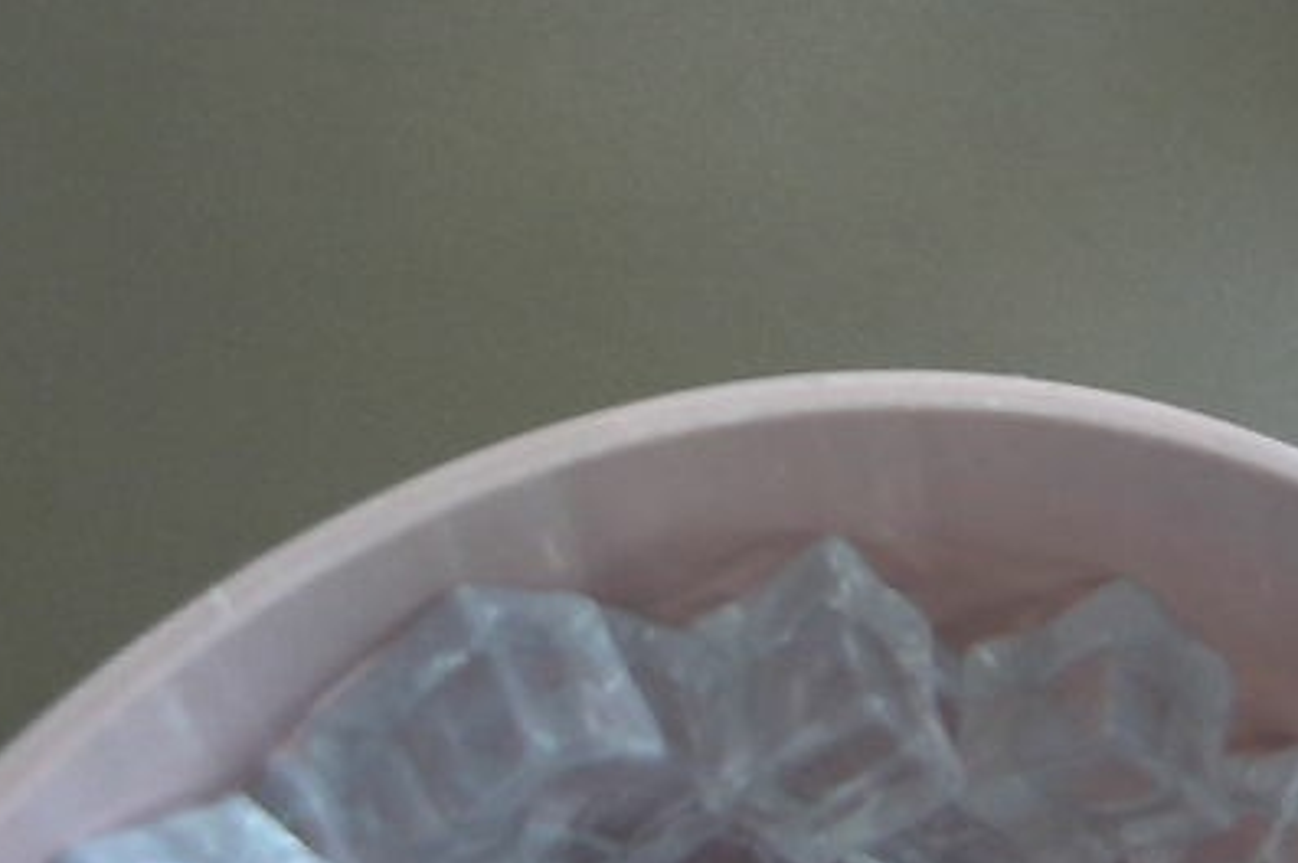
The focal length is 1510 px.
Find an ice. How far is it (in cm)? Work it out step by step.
Pixel: (832, 756)
Endpoints: (759, 593), (880, 836)
Size in pixels = √((880 − 759)² + (836 − 593)²) = 271 px
True size ≈ 2.8 cm
Depth = focal length × true size / size in pixels = 1510 × 2.8 / 271 = 15.6 cm
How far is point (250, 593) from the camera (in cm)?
11.6
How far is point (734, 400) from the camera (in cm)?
12.8
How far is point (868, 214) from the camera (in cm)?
24.4
